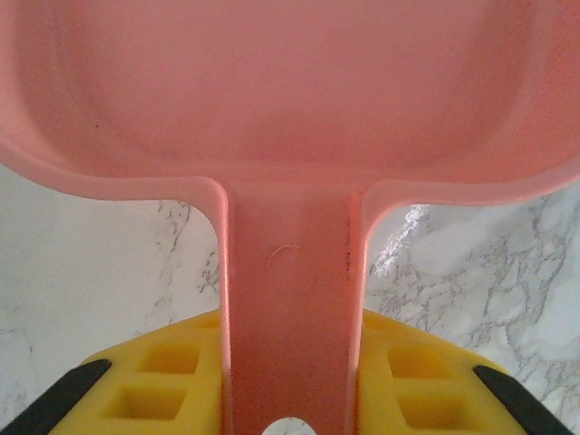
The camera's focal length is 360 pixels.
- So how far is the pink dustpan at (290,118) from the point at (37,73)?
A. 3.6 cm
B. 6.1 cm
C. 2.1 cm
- B. 6.1 cm
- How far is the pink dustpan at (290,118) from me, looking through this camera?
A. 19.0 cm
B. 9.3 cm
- B. 9.3 cm
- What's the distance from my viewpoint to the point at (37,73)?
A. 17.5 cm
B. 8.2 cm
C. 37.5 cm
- B. 8.2 cm
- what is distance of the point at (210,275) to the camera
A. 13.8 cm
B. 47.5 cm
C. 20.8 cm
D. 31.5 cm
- A. 13.8 cm
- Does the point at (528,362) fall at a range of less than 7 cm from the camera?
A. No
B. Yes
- A. No
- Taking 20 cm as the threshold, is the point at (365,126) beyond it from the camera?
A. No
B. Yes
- A. No
